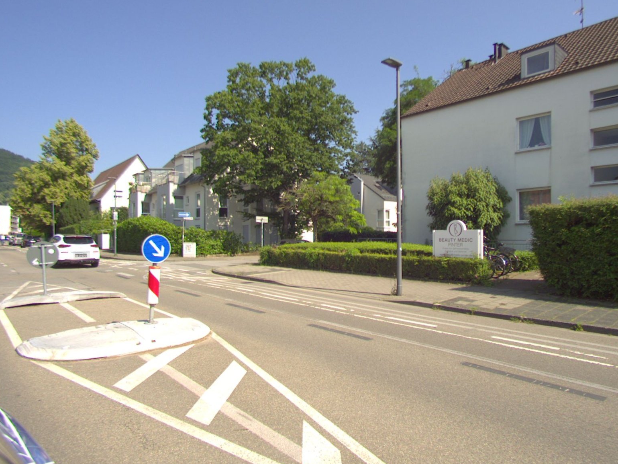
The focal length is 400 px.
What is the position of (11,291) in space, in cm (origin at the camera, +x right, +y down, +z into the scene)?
(-714, 140, 1006)

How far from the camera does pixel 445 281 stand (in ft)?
38.0

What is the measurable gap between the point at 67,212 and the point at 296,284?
59174 millimetres

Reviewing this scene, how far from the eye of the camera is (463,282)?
11304 mm

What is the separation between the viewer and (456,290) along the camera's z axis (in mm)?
10040

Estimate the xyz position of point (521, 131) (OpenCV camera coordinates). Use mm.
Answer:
(9015, -4124, 16475)

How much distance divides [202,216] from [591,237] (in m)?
31.5

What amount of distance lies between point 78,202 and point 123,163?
17182mm

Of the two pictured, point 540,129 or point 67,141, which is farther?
point 67,141

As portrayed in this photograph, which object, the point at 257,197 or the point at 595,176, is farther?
the point at 257,197

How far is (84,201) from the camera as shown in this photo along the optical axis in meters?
62.0

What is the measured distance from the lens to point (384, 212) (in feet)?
166

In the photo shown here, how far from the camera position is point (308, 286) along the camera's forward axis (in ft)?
39.3

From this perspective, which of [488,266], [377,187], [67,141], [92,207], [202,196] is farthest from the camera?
[92,207]

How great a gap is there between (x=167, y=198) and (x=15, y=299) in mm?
30748

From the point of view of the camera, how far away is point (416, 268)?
43.0 feet

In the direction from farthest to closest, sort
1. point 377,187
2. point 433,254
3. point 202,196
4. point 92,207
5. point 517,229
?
1. point 92,207
2. point 377,187
3. point 202,196
4. point 517,229
5. point 433,254

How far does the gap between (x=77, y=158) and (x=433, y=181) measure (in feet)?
209

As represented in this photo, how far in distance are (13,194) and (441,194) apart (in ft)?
218

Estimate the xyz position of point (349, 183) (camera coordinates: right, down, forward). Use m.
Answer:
(2.12, -2.41, 20.64)

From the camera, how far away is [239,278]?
14.0 metres

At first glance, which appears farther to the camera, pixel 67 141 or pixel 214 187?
pixel 67 141

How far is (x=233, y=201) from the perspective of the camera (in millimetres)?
36962
